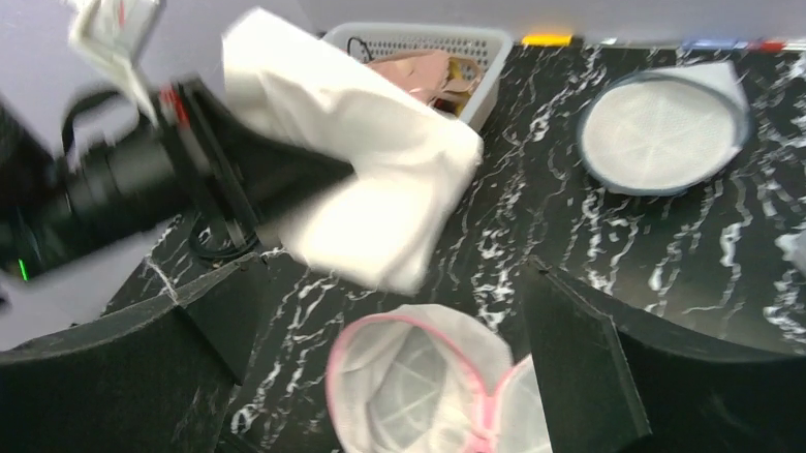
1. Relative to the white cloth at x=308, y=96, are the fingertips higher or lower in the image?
lower
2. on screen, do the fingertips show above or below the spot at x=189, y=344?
above
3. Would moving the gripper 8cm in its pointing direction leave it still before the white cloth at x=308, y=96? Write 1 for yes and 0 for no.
1
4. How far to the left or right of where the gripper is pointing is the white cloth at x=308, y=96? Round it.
6cm left
